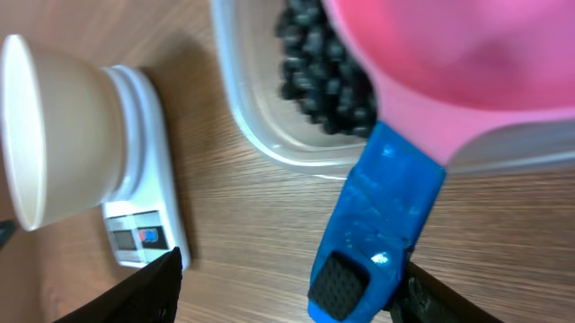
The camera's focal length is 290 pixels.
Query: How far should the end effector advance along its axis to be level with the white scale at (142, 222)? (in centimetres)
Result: 16.8 cm.
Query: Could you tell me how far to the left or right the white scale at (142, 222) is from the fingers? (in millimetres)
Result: Left 145 mm.
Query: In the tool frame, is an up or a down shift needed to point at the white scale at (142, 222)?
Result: Down.
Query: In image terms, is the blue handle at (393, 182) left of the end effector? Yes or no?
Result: No.
